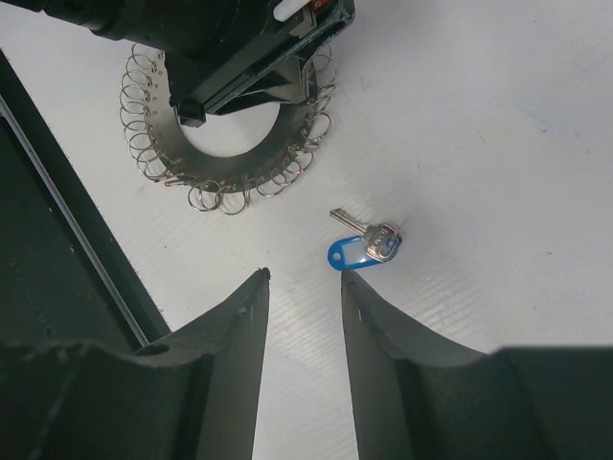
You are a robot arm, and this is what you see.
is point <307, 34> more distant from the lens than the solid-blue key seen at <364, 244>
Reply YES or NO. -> NO
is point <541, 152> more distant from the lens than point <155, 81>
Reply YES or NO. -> NO
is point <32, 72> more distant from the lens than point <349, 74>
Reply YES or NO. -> YES
